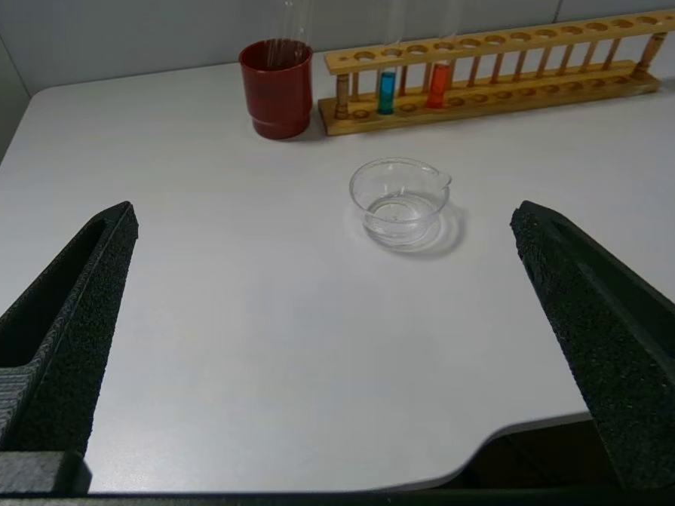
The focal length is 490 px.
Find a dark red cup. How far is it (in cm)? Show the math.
Location: (275, 77)
Edges: (275, 41), (275, 139)
Span in the image = 139 - 41 = 98 px
Real span ≈ 11.1 cm
Depth = focal length * real span / span in the image = 490 * 11.1 / 98 = 55.5 cm
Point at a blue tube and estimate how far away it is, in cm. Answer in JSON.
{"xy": [386, 90], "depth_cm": 55.0}
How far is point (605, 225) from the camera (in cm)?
43.6
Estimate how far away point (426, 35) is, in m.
0.725
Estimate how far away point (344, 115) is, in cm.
56.8
